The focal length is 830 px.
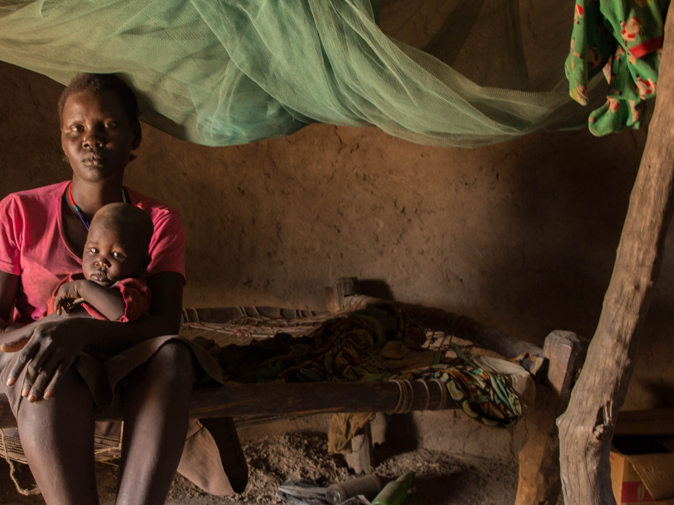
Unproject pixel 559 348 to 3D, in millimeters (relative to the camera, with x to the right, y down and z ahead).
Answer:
(636, 283, 2506)

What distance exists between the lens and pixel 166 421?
6.08ft

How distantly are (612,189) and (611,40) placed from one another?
1.38 m

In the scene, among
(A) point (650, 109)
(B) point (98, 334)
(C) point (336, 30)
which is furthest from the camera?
(A) point (650, 109)

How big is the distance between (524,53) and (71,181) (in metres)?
1.37

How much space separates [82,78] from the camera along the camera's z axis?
227cm

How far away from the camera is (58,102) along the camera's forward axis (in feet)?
10.7

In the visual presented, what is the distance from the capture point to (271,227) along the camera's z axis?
388 cm

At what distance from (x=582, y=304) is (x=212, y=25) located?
6.43 feet

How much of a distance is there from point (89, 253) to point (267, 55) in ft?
2.71

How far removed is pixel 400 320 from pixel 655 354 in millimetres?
1047

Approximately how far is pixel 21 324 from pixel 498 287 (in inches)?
85.1

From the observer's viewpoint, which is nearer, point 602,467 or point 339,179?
point 602,467

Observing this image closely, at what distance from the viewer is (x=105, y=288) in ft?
6.59

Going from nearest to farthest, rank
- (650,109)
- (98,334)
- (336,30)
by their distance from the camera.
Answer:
(98,334), (336,30), (650,109)

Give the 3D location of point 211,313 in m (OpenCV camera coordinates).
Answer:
(-0.54, 0.26, 3.53)

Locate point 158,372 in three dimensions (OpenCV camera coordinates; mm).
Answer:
(-420, 283, 1902)

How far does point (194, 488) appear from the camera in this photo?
325 centimetres

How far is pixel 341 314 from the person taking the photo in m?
3.22

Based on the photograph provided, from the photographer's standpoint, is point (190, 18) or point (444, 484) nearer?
point (190, 18)

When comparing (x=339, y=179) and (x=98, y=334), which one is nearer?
(x=98, y=334)

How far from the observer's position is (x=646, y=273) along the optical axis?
2.02 meters

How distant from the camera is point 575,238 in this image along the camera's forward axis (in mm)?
3515
